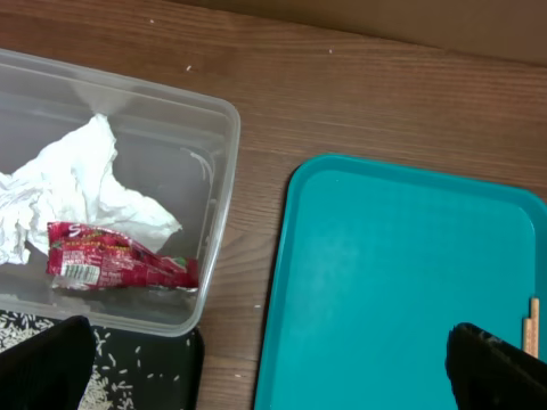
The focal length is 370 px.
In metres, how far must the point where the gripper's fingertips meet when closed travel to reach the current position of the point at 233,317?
0.281

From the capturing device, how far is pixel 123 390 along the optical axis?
33.5cm

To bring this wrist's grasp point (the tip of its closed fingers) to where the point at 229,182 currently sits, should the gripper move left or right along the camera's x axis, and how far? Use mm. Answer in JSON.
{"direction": "left", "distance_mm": 33}

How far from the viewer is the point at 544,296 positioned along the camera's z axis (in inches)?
15.57

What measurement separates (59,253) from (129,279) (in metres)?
0.063

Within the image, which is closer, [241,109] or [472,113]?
[241,109]

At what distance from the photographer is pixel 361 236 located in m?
0.391

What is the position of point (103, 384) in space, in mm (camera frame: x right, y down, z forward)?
(-156, 164, 334)

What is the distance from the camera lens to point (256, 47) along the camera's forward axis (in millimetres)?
420

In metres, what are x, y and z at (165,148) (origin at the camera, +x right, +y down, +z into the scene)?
(-0.111, -0.058, 0.381)

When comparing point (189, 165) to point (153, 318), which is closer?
point (153, 318)

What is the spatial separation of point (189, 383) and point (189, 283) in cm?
9.7

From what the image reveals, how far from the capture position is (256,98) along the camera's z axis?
0.409 metres

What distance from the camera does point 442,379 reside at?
0.372m

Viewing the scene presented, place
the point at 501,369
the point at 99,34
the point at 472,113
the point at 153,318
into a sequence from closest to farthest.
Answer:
the point at 501,369
the point at 153,318
the point at 99,34
the point at 472,113

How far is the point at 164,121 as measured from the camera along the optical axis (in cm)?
36.2

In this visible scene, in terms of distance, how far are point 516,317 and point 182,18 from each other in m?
0.492

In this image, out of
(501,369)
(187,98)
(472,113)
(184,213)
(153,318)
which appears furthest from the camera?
(472,113)

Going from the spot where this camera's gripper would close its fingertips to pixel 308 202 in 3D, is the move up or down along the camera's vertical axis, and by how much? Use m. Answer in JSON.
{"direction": "up", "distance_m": 0.037}

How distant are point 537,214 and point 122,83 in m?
0.445

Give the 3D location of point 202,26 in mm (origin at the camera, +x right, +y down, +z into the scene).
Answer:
(-81, -202, 417)

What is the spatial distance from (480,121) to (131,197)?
0.399 m

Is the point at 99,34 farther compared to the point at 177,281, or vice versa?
the point at 99,34

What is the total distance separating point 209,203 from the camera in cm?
37.3

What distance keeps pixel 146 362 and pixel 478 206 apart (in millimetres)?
383

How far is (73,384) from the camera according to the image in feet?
0.281

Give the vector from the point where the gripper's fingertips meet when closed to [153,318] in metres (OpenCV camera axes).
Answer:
(-0.107, 0.067, 0.235)
